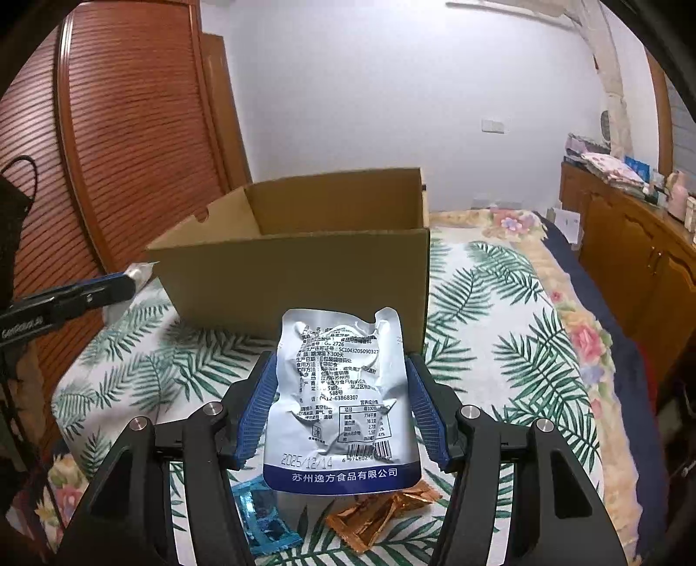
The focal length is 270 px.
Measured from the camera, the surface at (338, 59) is 1.40m away.
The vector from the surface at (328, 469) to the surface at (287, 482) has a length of 0.02m.
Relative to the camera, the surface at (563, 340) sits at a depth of 0.21m.
